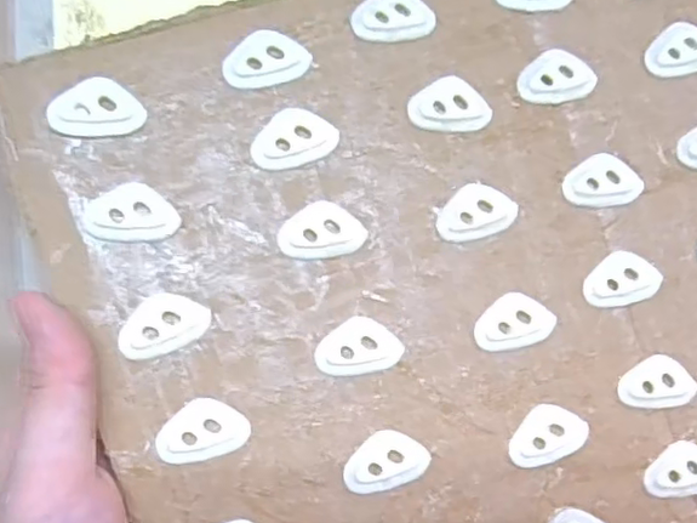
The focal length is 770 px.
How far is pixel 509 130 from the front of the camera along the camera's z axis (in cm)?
24.9

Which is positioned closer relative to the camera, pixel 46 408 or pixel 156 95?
pixel 46 408

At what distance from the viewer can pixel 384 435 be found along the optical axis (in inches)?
8.88

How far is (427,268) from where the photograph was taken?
9.34 inches

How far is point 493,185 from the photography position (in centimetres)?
24.6

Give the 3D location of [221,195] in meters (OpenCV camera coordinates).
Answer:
(-0.037, -0.019, 0.228)

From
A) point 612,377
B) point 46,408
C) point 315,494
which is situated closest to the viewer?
point 46,408

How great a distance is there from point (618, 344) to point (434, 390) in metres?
0.06

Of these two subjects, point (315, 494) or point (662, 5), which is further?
point (662, 5)

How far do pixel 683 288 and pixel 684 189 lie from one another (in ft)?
0.10

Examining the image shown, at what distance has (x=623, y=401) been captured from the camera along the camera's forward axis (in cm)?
24.2

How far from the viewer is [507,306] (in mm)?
239

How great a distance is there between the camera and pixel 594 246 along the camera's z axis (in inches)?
9.80

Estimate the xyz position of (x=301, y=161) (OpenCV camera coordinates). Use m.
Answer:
(-0.014, -0.029, 0.234)

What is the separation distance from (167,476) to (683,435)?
0.534ft

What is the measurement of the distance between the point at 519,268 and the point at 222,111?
103 mm

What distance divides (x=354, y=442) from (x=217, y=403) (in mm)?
42

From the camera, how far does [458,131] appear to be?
243mm

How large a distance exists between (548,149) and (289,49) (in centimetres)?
8.7

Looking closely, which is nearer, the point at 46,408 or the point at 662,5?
the point at 46,408

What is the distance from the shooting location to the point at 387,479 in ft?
0.73

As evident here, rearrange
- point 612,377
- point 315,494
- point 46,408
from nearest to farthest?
point 46,408
point 315,494
point 612,377

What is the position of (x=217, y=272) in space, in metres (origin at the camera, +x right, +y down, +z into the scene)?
(-0.038, 0.004, 0.224)
